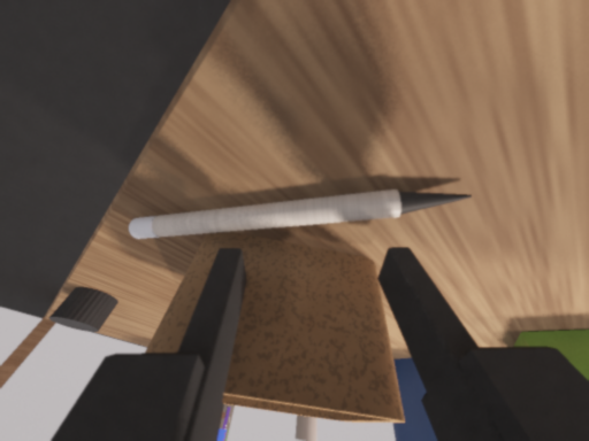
How far should the end effector advance along its axis to be level with the pen at pixel (291, 213)? Roughly is fine.
About 1 centimeter.
Sighting down the gripper, is pixel (483, 255) within 4 centimeters of that line? Yes or no?
No.
How much further along its pointing direction must the tool tip go to reach the level of the cap at pixel (84, 309)? Roughly is fine.
About 5 centimeters.
Can you see if the cap at pixel (84, 309) is left of the fingertips? Yes or no?
Yes.
camera to the bin at pixel (298, 331) distance pls
Roughly is fine.
About 9 centimeters.
